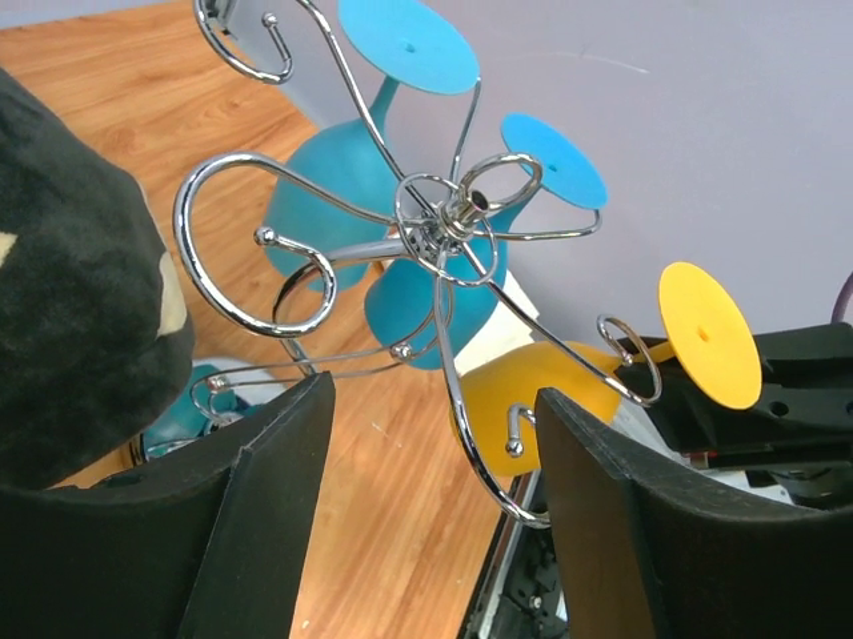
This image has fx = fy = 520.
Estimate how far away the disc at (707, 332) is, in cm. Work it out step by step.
Physical size ~ 7.4 cm
Edges: (673, 264), (745, 408)
Apparent size = sqrt((745 - 673)**2 + (408 - 264)**2) = 161 px
Distance from the camera = focal length * physical size / apparent size = 520 * 7.4 / 161 = 23.9 cm
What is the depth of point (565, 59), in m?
0.599
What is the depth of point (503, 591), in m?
0.542
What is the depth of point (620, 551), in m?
0.074
